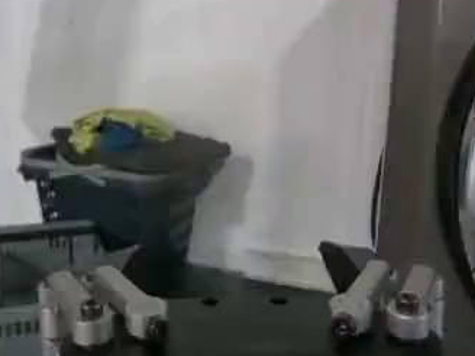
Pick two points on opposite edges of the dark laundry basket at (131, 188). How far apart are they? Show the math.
Real span ≈ 45.8 cm
Edge pixels: (21, 166), (195, 199)
Span in the image = √((195 − 21)² + (199 − 166)²) = 177 px
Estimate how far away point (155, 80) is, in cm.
143.9
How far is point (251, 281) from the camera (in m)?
1.42
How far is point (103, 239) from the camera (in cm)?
121.8
